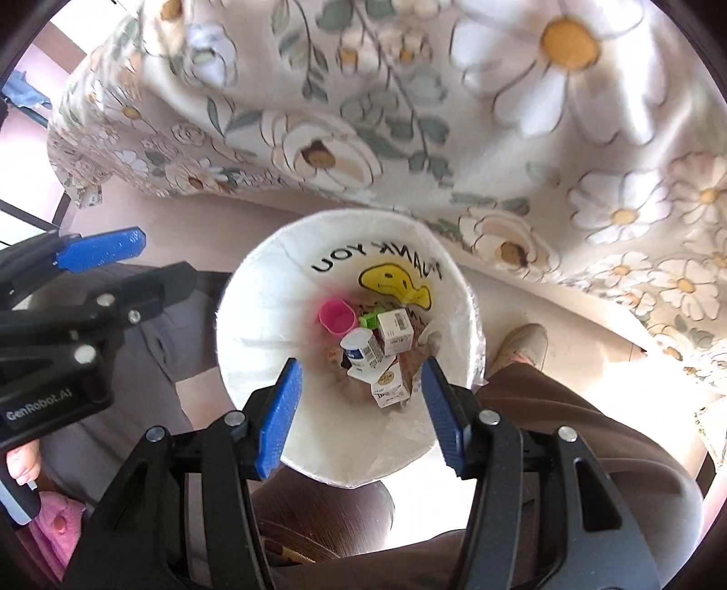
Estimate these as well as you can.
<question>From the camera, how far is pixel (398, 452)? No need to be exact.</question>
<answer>Approx. 0.23 meters.</answer>
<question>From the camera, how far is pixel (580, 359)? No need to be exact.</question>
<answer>Approx. 0.41 meters.</answer>
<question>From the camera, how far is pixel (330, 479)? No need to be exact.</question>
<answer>Approx. 0.21 meters.</answer>
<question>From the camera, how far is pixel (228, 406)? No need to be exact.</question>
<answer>Approx. 0.56 meters.</answer>
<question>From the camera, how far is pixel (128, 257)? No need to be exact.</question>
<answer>Approx. 0.12 meters.</answer>
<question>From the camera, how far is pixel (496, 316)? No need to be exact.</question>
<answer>Approx. 0.46 meters.</answer>
